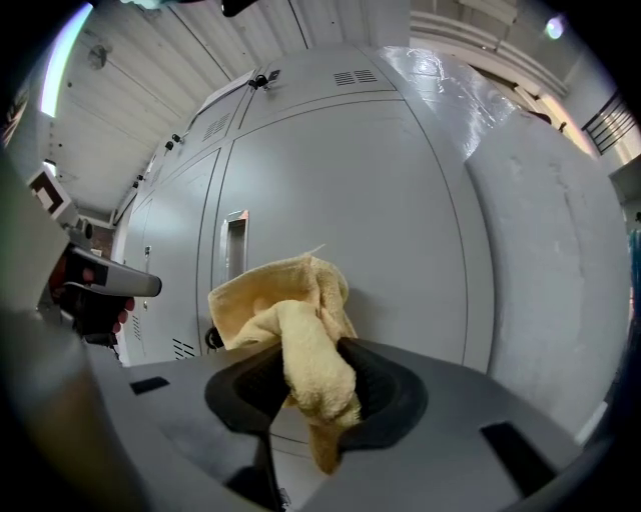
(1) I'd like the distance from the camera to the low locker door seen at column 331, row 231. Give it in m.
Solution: 0.130 m
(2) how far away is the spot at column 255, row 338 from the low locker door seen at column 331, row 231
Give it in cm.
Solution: 10.6 cm
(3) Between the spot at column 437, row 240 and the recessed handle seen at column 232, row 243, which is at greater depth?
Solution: the recessed handle seen at column 232, row 243
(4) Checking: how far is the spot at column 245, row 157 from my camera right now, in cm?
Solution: 17.2 cm
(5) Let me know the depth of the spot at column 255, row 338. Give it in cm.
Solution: 10.1 cm
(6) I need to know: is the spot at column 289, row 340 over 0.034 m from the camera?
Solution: yes
